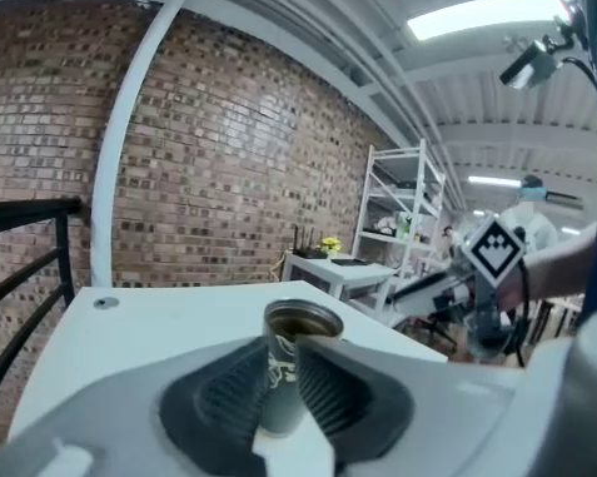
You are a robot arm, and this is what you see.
* **the spot at (304, 108) z distance from camera (m):** 1.35
* **the spot at (316, 410) z distance from camera (m):** 0.08
* **the spot at (109, 178) observed depth (m):** 0.59
